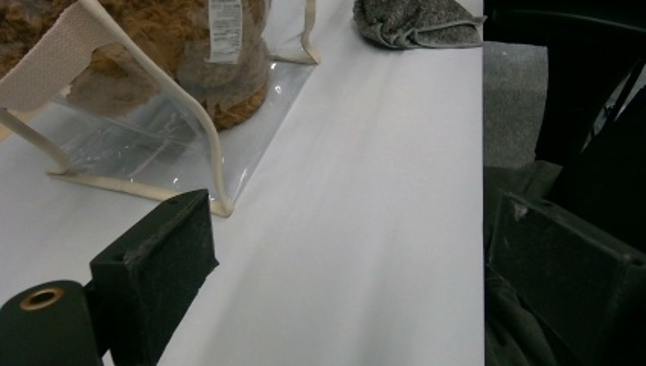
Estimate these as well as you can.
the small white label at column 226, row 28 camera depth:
0.257 metres
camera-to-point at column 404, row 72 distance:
0.401 metres
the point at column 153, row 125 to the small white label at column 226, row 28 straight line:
0.170 metres
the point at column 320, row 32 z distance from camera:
0.474 metres
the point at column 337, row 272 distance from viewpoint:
0.248 metres
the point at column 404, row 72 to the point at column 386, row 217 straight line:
0.211 metres
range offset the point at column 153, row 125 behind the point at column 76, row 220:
0.076 metres
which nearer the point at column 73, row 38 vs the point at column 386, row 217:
The point at column 73, row 38
